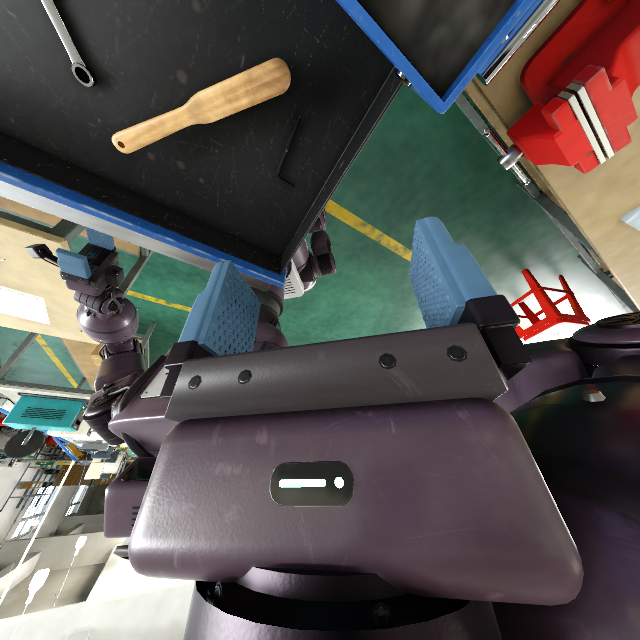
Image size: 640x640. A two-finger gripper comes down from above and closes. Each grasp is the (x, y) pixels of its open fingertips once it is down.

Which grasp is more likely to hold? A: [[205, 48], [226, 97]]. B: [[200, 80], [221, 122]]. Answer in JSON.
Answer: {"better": "B", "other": "finger_hits_object"}

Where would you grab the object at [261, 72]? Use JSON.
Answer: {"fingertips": [[187, 82], [212, 129]]}

